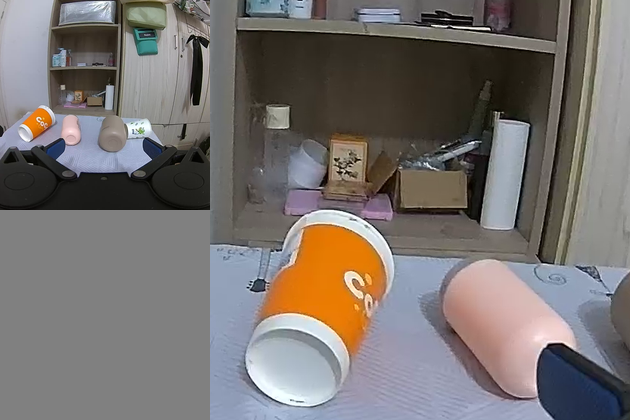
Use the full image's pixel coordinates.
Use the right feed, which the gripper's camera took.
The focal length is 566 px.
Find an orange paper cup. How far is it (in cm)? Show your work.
Location: (321, 310)
Endpoints: (266, 288), (367, 329)
Size in pixels = sqrt((367 - 266)**2 + (329 - 288)**2) = 109 px
Physical size ~ 6.8 cm
Distance from the camera = focal length * physical size / size in pixels = 566 * 6.8 / 109 = 35.3 cm
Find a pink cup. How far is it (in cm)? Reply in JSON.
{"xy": [507, 328], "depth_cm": 34.0}
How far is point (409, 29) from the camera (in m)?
0.754
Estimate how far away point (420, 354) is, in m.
0.393
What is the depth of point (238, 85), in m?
0.791
